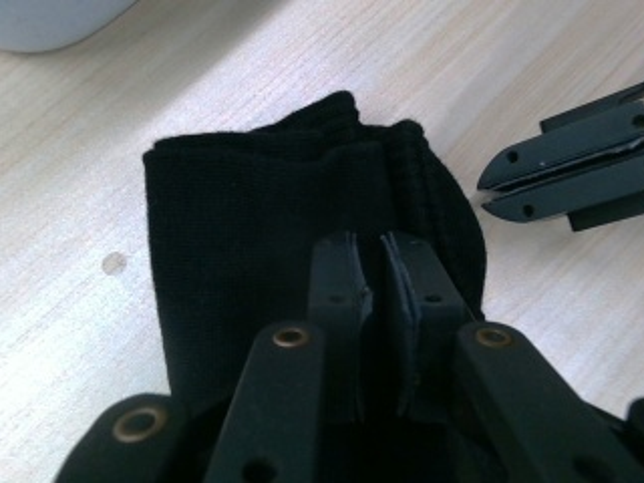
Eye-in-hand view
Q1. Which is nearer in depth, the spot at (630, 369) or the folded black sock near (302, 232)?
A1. Of the spot at (630, 369) and the folded black sock near (302, 232), the one in front from the camera's view is the folded black sock near (302, 232).

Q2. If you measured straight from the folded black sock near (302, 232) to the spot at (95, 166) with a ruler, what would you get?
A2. Measured in 3D, the distance from the folded black sock near (302, 232) to the spot at (95, 166) is 2.8 inches.

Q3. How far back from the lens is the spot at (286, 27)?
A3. The spot at (286, 27) sits 5.4 inches from the camera.

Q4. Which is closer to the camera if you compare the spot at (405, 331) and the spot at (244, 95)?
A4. In the comparison between the spot at (405, 331) and the spot at (244, 95), the closer to the camera is the spot at (405, 331).

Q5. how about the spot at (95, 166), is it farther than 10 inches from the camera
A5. no

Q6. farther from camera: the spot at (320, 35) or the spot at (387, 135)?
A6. In this photo, of the spot at (320, 35) and the spot at (387, 135), the more distant one is the spot at (320, 35).

